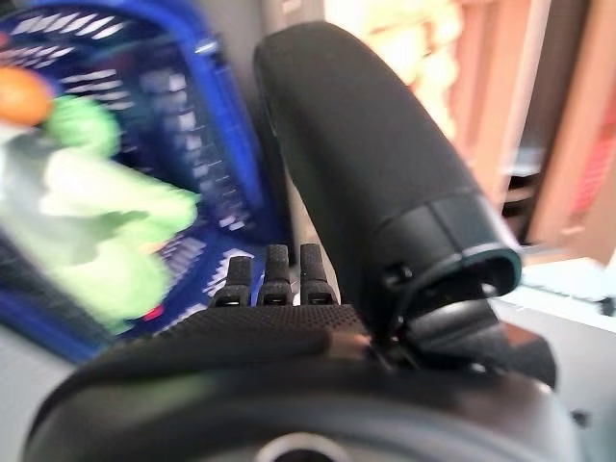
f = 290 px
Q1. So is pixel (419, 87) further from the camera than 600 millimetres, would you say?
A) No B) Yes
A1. A

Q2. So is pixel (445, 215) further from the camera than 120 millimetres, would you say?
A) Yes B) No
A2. B

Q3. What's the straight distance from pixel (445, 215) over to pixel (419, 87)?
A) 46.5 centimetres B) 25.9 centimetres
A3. A

